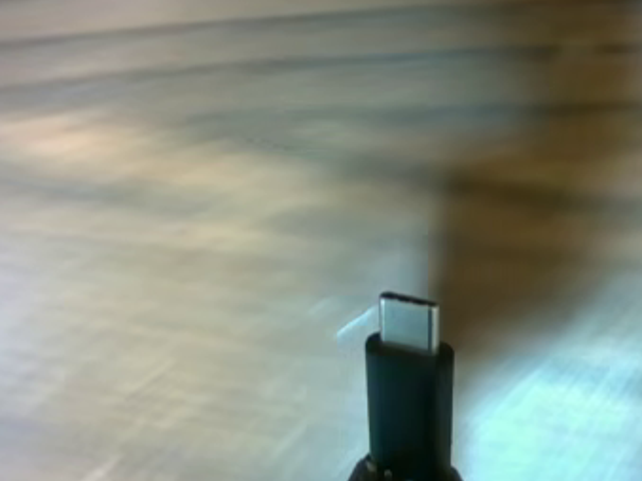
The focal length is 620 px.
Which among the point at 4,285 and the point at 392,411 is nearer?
the point at 392,411

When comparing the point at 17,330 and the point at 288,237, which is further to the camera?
the point at 17,330

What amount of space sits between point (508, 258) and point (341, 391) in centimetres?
4.5

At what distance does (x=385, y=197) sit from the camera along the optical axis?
10.4 cm

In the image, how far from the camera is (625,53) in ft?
0.270

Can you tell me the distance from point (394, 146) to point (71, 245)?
0.071 meters

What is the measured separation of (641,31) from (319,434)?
9.6 cm

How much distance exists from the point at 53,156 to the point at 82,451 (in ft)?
0.246

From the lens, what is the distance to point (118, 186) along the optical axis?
123 millimetres

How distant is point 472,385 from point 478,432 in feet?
0.036

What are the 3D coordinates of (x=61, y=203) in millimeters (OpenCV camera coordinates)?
(-49, -7, 130)

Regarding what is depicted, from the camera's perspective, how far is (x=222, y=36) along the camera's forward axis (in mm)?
104

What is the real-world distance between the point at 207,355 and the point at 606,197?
0.085 m

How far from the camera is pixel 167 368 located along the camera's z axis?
137mm

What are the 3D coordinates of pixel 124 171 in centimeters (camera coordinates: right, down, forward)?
(-3.5, -1.3, 12.1)

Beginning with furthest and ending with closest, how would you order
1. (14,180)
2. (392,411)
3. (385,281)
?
(14,180), (385,281), (392,411)

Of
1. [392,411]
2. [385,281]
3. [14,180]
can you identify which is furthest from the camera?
[14,180]

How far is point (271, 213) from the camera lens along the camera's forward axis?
0.113 metres

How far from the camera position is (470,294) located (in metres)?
0.105

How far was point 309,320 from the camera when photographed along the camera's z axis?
0.119 metres

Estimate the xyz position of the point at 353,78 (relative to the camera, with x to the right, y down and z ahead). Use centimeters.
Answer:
(0.5, -2.5, 9.9)

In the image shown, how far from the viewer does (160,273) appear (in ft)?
0.419
